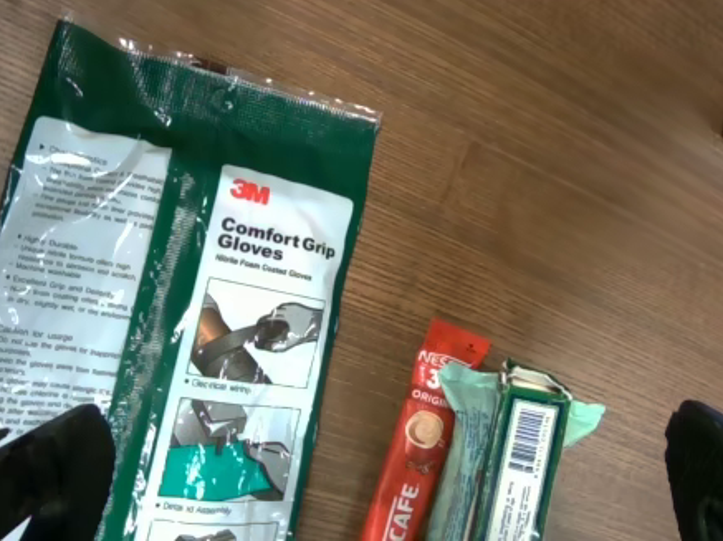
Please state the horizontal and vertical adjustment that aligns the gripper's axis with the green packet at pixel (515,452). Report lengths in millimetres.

The sideways and vertical offset from the gripper's axis to the green packet at pixel (515,452) is 46 millimetres right and 86 millimetres down.

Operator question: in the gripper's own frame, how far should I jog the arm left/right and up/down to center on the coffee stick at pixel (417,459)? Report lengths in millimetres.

The in-plane displacement from the gripper axis to the coffee stick at pixel (417,459) amounts to 12 millimetres right and 127 millimetres down.

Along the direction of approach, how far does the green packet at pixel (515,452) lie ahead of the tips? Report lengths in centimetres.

Along the tool axis, the green packet at pixel (515,452) sits beyond the tool tip by 7.5 centimetres.

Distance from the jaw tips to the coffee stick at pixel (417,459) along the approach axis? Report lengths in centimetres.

The forward distance from the fingertips along the gripper's axis to the coffee stick at pixel (417,459) is 10.9 centimetres.

